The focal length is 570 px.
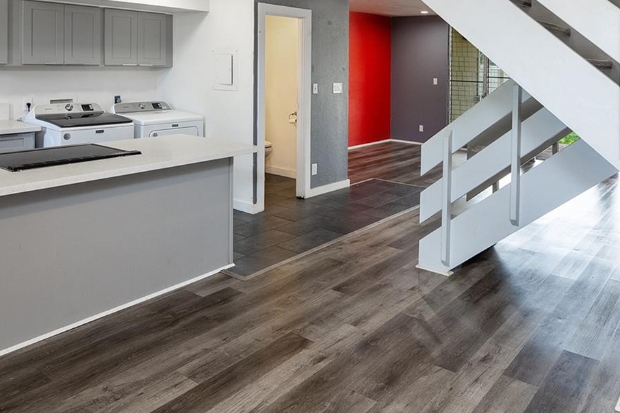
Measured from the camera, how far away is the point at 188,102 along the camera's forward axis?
620 cm

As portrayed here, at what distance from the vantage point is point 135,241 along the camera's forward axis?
3.51m

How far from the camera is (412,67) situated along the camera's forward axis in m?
9.75

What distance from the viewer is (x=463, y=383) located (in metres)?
2.64

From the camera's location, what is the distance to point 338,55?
6.32 meters

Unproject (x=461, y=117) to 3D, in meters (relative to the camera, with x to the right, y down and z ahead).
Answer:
(1.08, -0.64, 3.97)

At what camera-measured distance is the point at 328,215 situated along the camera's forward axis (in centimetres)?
549

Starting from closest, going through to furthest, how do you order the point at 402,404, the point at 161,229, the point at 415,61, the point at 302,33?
1. the point at 402,404
2. the point at 161,229
3. the point at 302,33
4. the point at 415,61

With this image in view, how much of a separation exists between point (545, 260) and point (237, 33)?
11.4 ft

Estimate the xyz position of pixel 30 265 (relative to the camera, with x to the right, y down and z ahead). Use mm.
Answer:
(-1414, 291, 3022)

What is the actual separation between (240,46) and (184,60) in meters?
1.00

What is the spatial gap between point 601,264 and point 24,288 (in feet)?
12.2

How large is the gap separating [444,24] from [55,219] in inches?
303

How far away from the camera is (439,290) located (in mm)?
3698

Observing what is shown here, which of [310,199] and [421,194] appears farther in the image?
[310,199]

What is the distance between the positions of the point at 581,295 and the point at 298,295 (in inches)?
70.7

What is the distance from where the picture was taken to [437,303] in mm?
3503

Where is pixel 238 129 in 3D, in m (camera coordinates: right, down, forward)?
(-0.69, -0.76, 5.59)

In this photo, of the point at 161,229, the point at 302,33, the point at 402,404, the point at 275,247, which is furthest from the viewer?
the point at 302,33

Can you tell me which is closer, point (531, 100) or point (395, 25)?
point (531, 100)

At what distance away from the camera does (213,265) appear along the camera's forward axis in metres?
4.03

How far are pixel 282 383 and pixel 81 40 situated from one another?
4233 mm

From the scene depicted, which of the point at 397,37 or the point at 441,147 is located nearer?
the point at 441,147
